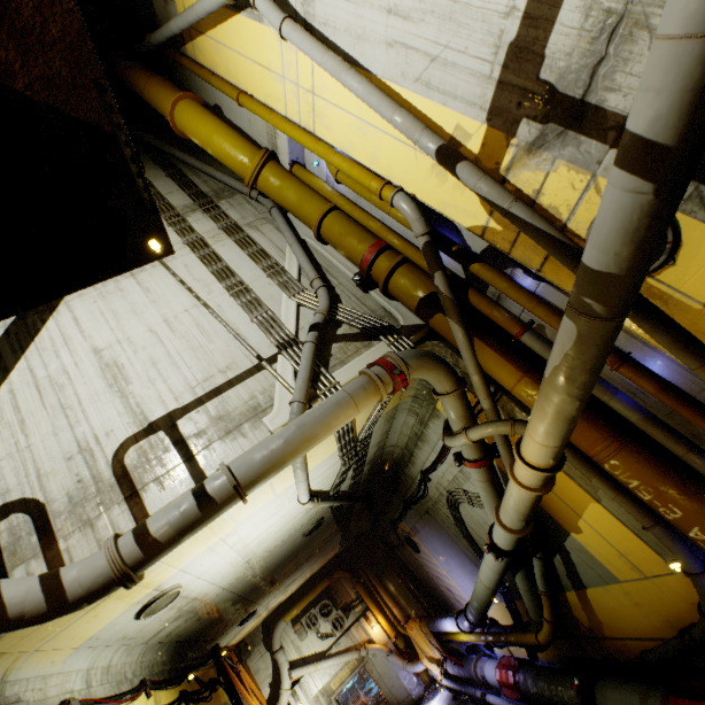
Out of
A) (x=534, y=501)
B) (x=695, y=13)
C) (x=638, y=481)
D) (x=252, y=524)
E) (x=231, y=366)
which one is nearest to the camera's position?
(x=695, y=13)

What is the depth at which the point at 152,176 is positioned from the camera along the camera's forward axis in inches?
401

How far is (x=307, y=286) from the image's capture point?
787cm

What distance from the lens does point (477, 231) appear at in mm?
5351

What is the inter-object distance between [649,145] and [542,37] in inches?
81.5

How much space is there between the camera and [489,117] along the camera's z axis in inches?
175

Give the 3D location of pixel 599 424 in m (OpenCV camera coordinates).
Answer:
(3.50, 1.02, 5.26)

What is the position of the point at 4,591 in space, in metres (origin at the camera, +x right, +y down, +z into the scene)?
(-3.67, 2.52, 3.79)

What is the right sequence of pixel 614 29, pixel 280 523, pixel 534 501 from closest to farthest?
pixel 614 29 → pixel 534 501 → pixel 280 523

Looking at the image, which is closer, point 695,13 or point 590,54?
point 695,13

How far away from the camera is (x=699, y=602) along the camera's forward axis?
206 inches

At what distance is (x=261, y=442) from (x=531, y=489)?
155 inches

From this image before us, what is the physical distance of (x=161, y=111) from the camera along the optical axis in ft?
28.8

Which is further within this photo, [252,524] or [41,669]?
[252,524]

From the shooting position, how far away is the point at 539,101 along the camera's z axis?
3.97 metres

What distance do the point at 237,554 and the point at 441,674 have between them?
43.7 ft

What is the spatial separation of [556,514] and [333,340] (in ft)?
17.8

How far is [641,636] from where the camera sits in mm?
6919

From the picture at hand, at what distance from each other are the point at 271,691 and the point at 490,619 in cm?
1232

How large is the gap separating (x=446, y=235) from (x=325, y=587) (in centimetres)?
2032

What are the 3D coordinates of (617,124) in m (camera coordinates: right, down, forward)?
(2.52, -2.18, 3.57)

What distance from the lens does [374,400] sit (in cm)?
583

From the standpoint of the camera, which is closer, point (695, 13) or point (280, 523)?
point (695, 13)
